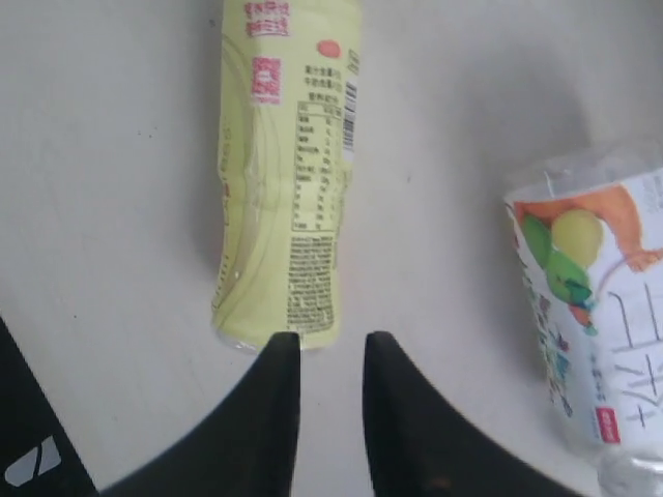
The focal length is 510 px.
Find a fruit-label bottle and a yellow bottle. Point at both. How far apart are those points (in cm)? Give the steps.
Fruit-label bottle: pixel (585, 312), depth ~ 22.0 cm
Yellow bottle: pixel (281, 186), depth ~ 21.6 cm
Offset across the image ~ 14.1 cm
Depth offset = 22.0 - 21.6 = 0.4 cm
Straight-line distance = sqrt(offset across the image**2 + depth offset**2) = sqrt(14.1**2 + 0.4**2) = 14.1 cm
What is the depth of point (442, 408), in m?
0.084
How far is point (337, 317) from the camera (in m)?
0.239
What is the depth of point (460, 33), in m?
0.270
